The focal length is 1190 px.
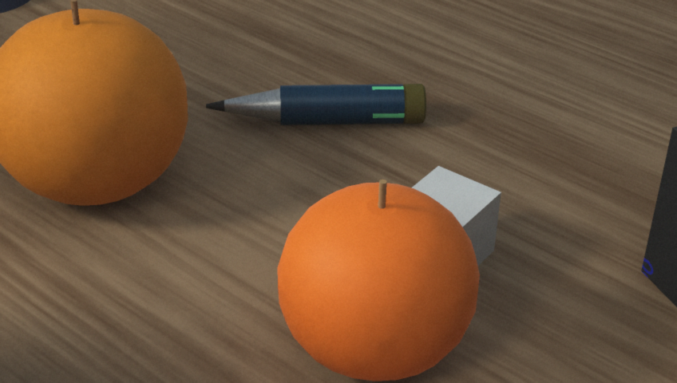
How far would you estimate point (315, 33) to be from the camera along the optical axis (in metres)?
0.625

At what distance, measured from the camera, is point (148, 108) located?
0.462 m

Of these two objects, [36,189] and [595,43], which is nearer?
[36,189]

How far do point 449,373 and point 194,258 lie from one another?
11.5 centimetres

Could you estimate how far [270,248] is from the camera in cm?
47.8

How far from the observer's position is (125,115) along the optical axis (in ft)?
1.497

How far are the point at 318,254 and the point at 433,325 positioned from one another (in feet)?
0.143

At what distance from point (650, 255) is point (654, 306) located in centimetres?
2.1

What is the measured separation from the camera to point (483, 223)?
460 mm

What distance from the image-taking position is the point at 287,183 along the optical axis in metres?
0.515

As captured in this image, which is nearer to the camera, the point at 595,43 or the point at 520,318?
the point at 520,318

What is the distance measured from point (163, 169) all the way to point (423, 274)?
5.88 inches

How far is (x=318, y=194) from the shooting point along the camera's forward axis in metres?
0.509

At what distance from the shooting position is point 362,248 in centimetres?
38.3

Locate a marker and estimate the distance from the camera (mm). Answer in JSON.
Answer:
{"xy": [333, 104], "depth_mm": 541}

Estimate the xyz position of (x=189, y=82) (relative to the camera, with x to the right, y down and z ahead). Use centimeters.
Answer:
(-7.3, -5.3, 58.2)

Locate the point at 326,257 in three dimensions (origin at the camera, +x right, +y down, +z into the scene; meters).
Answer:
(-0.004, 0.021, 0.386)

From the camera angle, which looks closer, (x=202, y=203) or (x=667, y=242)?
(x=667, y=242)
